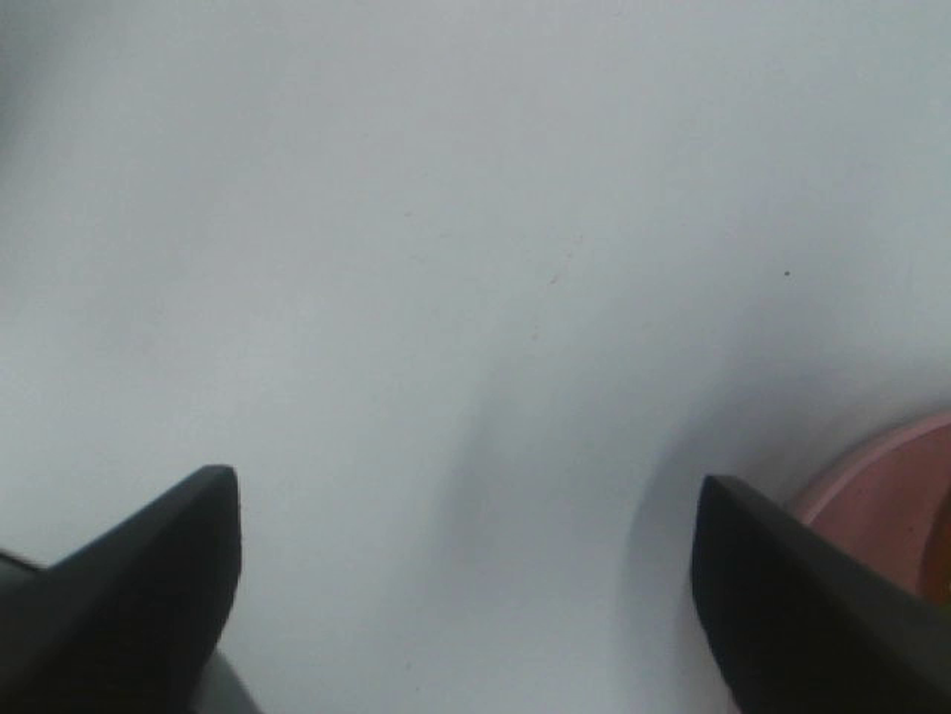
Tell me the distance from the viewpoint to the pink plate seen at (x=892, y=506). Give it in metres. 0.249 m
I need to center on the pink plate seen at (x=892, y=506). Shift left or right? Right
